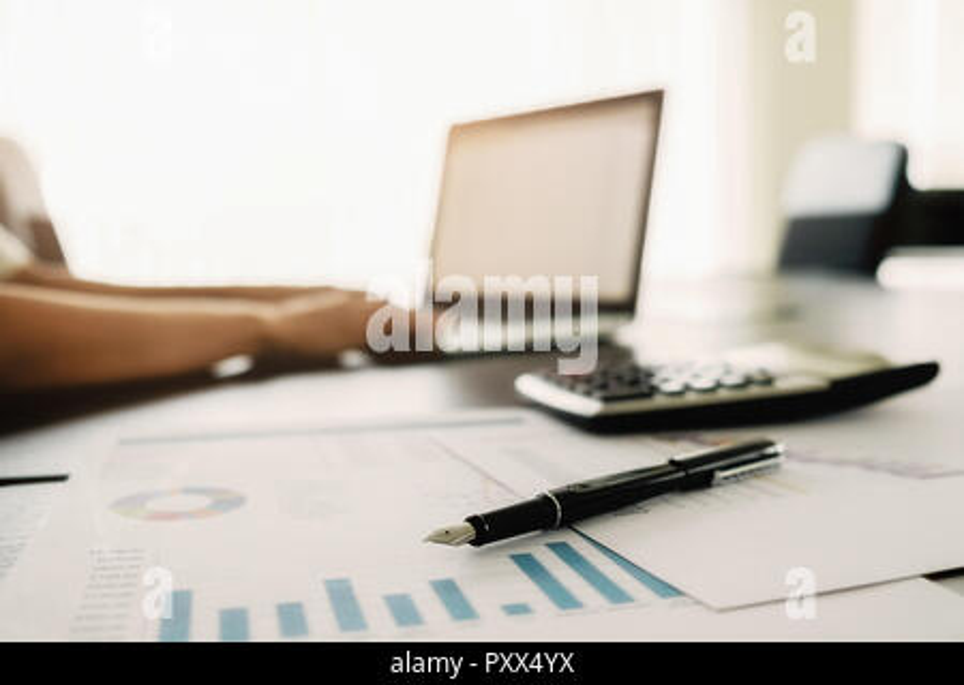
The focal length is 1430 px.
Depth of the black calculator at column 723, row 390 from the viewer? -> 68.2 centimetres
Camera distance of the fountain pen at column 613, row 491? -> 52.2 centimetres
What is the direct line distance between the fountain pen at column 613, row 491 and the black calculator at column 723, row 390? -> 17.6 centimetres
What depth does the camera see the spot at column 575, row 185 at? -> 96.9 centimetres
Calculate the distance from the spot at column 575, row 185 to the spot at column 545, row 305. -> 8.5 centimetres
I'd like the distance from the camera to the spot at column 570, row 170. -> 97.9 centimetres
